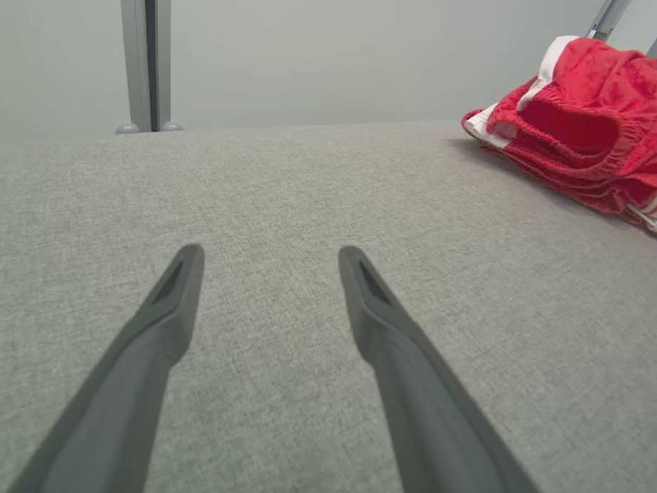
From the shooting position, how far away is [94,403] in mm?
56

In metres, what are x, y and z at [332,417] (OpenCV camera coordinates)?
(0.001, 0.061, 0.131)

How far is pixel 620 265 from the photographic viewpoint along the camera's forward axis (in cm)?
25.9

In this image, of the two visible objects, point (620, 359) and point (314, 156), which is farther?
point (314, 156)

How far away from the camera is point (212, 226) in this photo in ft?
0.63

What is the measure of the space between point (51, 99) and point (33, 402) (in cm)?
54.1

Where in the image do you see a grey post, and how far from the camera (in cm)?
[139, 54], 48.8 cm

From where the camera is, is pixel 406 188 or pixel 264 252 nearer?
pixel 264 252

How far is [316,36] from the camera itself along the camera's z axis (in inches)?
24.02

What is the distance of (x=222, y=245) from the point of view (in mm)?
182

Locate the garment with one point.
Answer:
(585, 125)

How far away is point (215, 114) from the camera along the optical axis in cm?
61.3

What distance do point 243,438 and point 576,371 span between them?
0.499 feet

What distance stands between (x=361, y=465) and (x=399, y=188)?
0.637 ft

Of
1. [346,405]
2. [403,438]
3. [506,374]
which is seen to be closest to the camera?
[403,438]

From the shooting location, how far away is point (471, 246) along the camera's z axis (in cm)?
23.0

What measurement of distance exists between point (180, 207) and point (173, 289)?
5.22 inches

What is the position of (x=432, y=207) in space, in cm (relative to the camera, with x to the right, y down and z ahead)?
(7.0, -2.7, 25.8)

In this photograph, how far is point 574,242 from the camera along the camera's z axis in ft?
0.87
